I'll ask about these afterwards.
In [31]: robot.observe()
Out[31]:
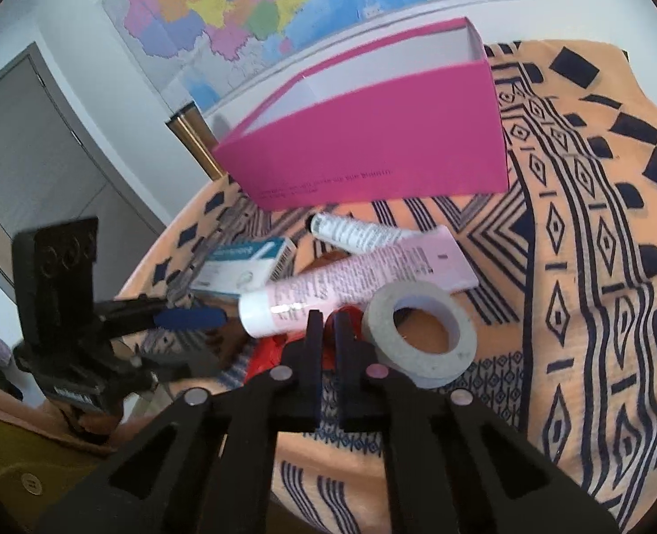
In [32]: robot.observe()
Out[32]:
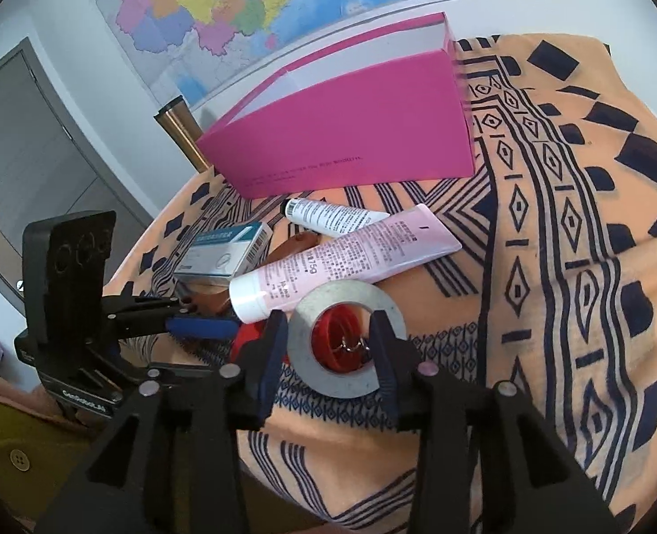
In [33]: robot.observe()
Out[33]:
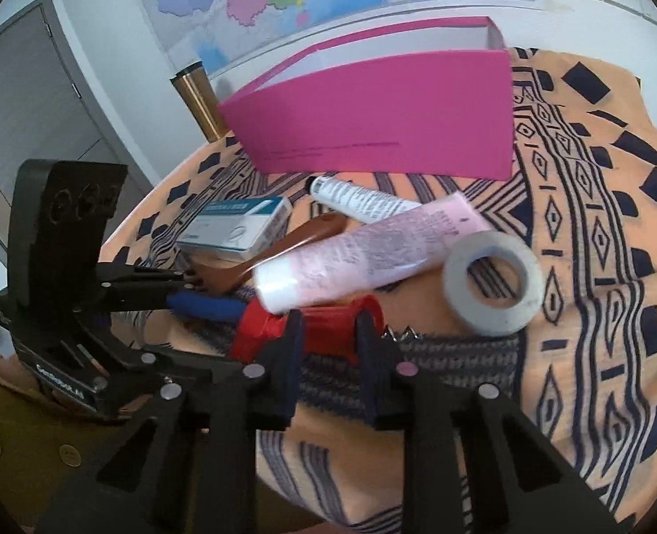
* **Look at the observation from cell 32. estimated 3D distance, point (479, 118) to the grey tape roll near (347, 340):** 10.7 in
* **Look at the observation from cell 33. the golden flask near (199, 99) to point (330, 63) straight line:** 12.2 in
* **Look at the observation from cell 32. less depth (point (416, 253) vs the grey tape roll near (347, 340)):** the grey tape roll near (347, 340)
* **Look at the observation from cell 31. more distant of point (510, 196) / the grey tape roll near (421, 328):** point (510, 196)
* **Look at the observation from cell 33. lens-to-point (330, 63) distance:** 14.7 in
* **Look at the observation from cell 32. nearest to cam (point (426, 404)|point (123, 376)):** point (426, 404)
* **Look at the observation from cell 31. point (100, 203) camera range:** 40.7 in
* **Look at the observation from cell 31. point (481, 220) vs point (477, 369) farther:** point (481, 220)
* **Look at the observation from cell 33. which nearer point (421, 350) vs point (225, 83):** point (421, 350)
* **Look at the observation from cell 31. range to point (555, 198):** 5.7 in
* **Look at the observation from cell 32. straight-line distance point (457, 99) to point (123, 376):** 10.4 in
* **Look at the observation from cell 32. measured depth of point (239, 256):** 9.3 in
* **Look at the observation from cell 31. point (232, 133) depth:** 11.8 in
